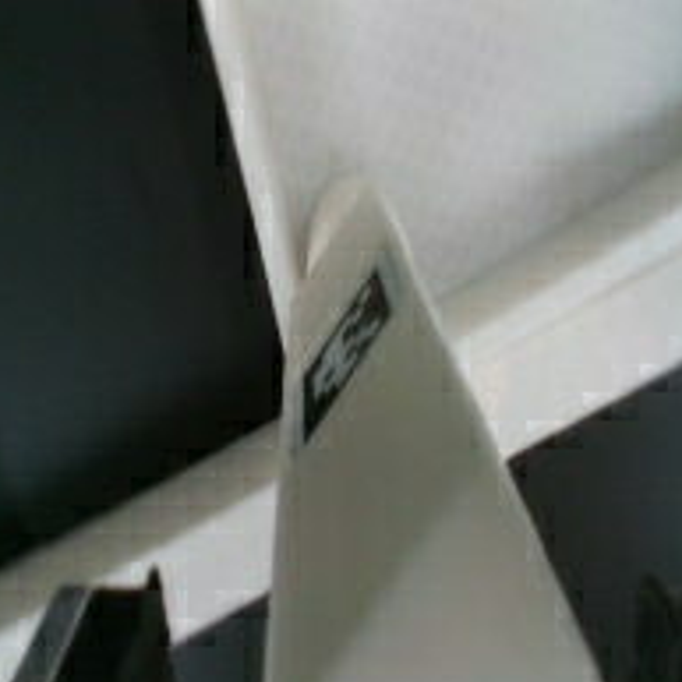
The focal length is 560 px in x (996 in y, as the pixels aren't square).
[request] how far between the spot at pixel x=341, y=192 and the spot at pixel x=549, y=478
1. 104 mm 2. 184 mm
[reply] 1
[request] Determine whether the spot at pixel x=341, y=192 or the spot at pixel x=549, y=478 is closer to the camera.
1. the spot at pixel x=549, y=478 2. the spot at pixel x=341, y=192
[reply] 2
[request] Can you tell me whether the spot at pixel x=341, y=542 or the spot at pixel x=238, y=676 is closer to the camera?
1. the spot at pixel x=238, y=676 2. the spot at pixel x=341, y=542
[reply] 2
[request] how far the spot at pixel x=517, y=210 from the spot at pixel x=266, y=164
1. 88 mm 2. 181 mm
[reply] 1
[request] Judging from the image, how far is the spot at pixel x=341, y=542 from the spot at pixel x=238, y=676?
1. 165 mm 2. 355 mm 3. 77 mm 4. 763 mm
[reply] 1
